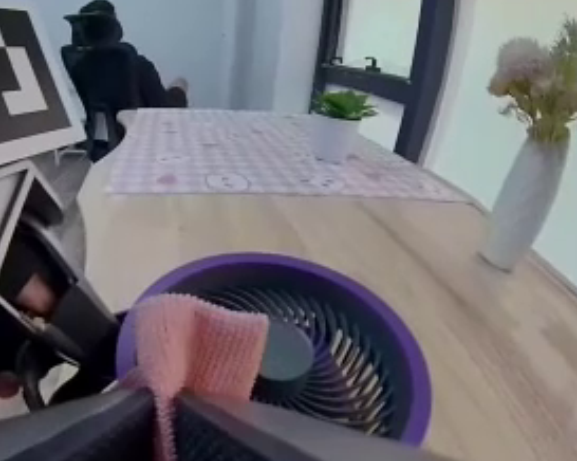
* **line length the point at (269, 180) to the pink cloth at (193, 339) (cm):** 48.4
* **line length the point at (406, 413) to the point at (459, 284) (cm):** 31.2
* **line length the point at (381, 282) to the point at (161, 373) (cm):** 31.3
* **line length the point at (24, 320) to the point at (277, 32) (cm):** 222.4
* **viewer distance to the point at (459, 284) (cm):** 40.4
